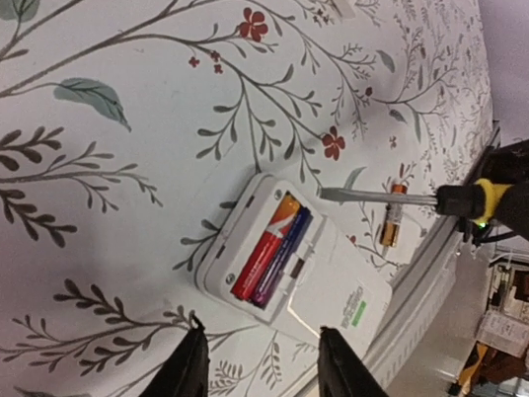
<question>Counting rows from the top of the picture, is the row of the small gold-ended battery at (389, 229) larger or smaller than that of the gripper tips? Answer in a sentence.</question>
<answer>The row number is smaller for the small gold-ended battery at (389, 229).</answer>
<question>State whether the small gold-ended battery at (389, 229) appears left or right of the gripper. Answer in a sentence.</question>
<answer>Relative to my fingers, the small gold-ended battery at (389, 229) is on my right.</answer>
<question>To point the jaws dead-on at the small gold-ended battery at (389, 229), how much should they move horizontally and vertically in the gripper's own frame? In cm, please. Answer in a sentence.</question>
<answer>In the end effector's frame, pointing the fingers straight at the small gold-ended battery at (389, 229) calls for a shift of 8.4cm right and 3.9cm down.</answer>
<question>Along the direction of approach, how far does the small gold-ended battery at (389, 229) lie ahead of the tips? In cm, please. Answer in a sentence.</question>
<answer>In the pointing direction, the distance still to close between the jaws and the small gold-ended battery at (389, 229) is 11.3cm.</answer>
